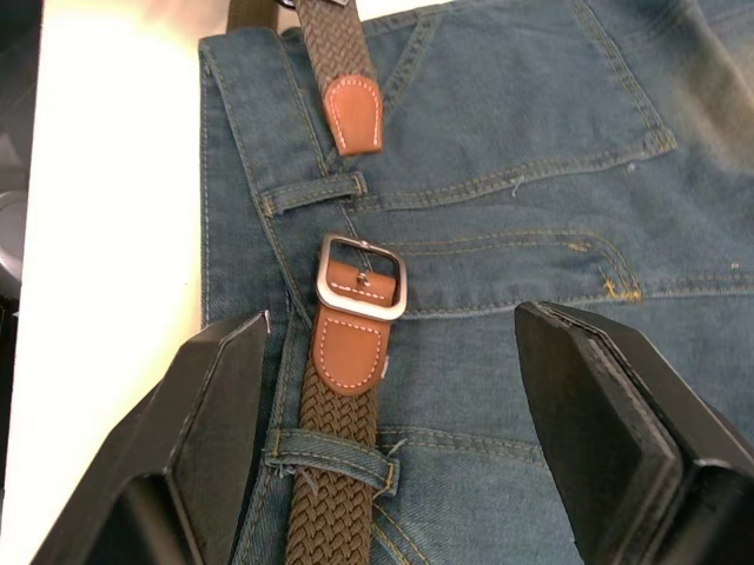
**Question:** 5 cm: is the buckle at 331,299 wider than that? Yes or no?
**Answer:** no

**Question:** So which is further, the brown woven braided belt at 331,511 or the buckle at 331,299?
**Answer:** The buckle is more distant.

